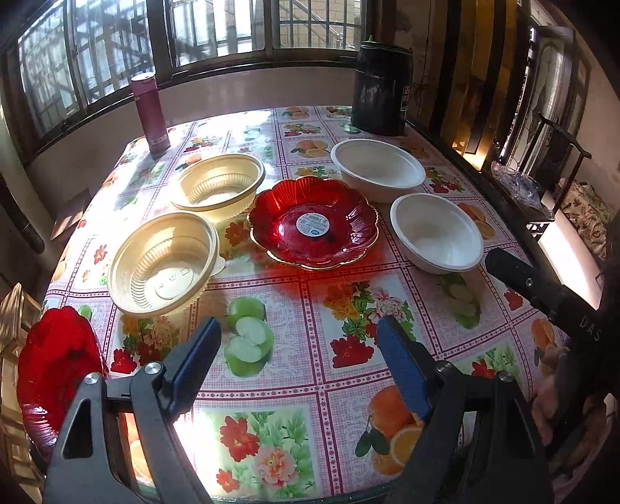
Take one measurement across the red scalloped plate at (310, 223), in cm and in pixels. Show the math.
True size ≈ 15.7 cm
Edge pixels: (248, 214), (378, 232)
Size in pixels = √((378 - 248)² + (232 - 214)²) = 131 px
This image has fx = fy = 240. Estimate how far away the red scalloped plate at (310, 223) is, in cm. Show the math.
Distance from the camera = focal length × true size / size in pixels = 240 × 15.7 / 131 = 28.8 cm
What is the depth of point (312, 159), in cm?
42.1
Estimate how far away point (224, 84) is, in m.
0.979
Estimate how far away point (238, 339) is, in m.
0.215
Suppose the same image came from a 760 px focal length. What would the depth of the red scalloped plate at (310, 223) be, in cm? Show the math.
Distance from the camera = focal length × true size / size in pixels = 760 × 15.7 / 131 = 91.1 cm
